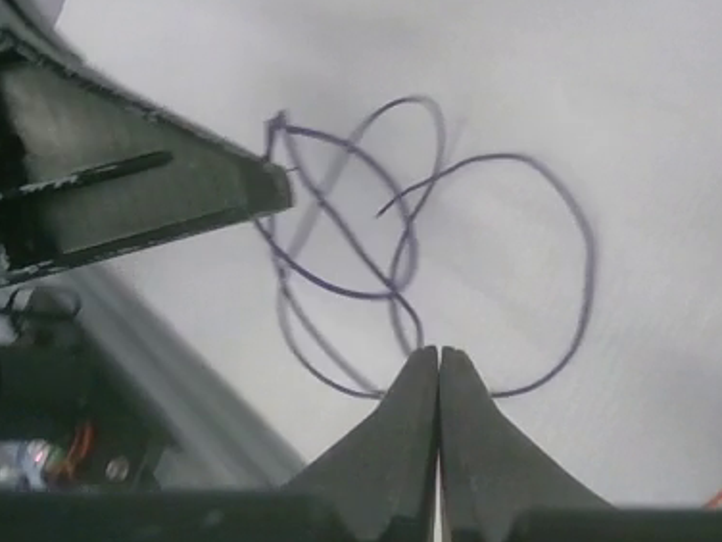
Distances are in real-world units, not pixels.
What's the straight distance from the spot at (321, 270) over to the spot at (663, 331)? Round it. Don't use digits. eighteen centimetres
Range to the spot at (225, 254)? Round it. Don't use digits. forty-five centimetres
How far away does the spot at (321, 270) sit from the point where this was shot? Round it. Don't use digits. thirty-nine centimetres
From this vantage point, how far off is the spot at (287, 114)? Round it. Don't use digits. forty-three centimetres
